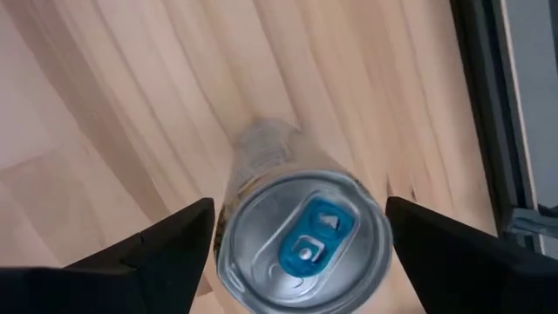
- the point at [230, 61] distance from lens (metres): 0.198
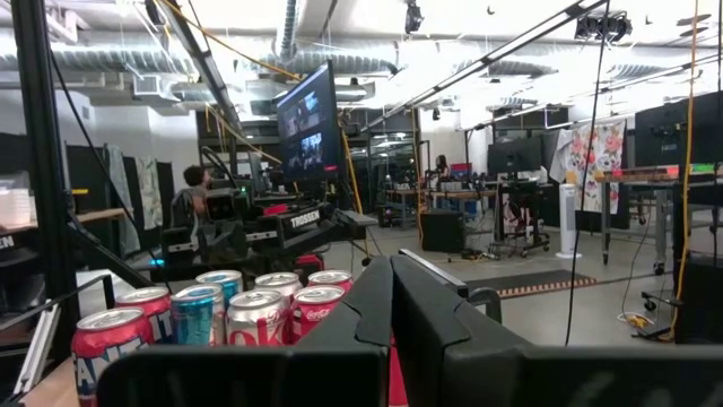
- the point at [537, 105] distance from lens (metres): 5.044
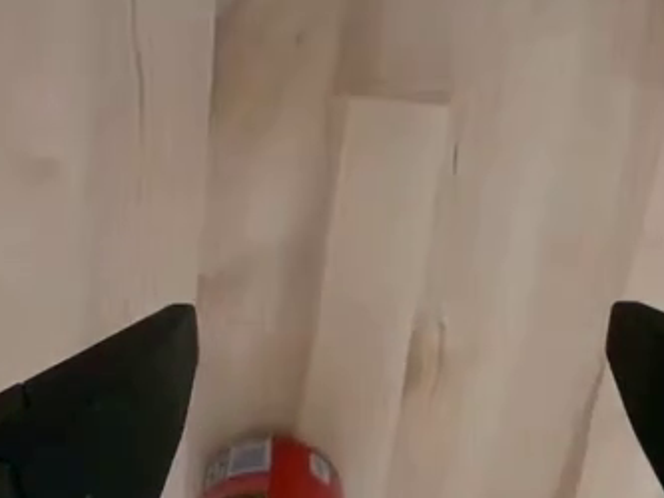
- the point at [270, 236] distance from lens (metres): 0.258
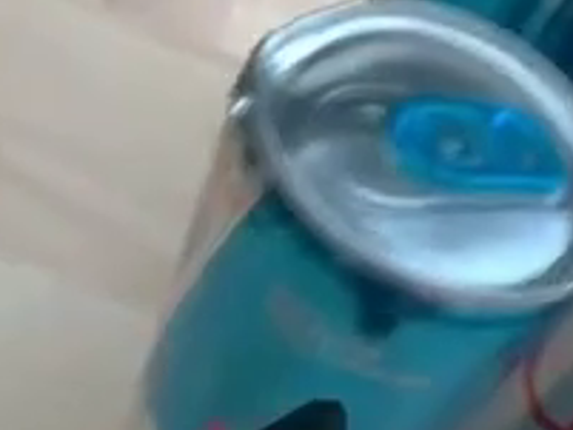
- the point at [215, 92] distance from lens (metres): 0.313
